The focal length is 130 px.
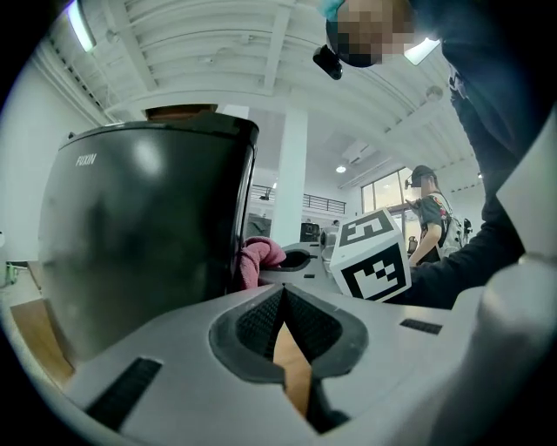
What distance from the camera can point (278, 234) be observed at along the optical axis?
38.63 inches

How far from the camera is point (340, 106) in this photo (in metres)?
1.38

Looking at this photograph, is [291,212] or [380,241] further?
[291,212]

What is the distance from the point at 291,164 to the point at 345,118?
1.21 m

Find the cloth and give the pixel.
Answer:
[260,260]

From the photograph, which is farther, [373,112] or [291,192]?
[373,112]

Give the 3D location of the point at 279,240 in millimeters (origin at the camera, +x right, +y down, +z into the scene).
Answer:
(-8, 161, 976)

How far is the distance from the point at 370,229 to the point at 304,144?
127.1 centimetres

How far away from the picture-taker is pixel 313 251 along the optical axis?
185mm

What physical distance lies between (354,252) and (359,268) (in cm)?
1.5

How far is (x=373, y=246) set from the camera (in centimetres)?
9.0

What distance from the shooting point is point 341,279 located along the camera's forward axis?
4.00 inches

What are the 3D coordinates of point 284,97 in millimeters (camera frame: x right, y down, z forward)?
(39, -1426, 1217)

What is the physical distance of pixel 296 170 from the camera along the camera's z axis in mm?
1085

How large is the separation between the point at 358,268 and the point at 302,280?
0.07 m

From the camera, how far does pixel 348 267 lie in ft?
0.32

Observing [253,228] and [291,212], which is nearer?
[291,212]

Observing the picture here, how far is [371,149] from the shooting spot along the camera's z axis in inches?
181.66
